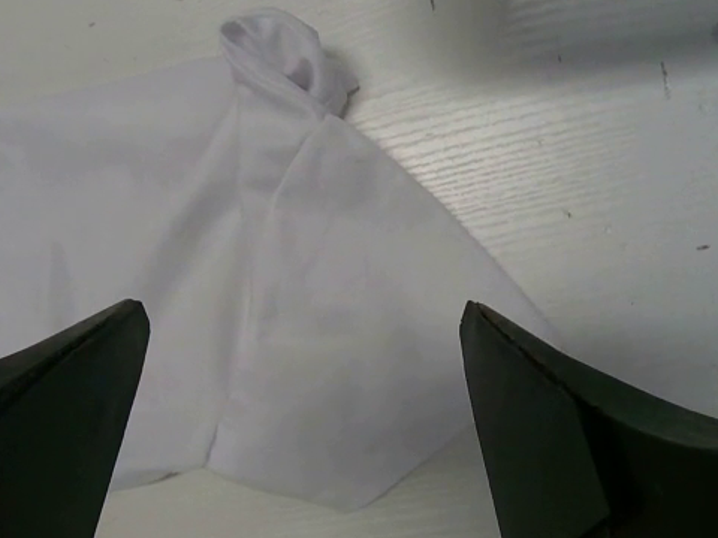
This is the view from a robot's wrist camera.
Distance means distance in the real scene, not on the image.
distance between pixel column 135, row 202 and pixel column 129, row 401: 18.3 cm
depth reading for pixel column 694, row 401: 23.7 cm
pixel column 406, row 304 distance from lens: 26.4 cm
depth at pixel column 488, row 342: 13.1 cm
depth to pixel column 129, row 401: 13.7 cm
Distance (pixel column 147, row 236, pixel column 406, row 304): 13.7 cm
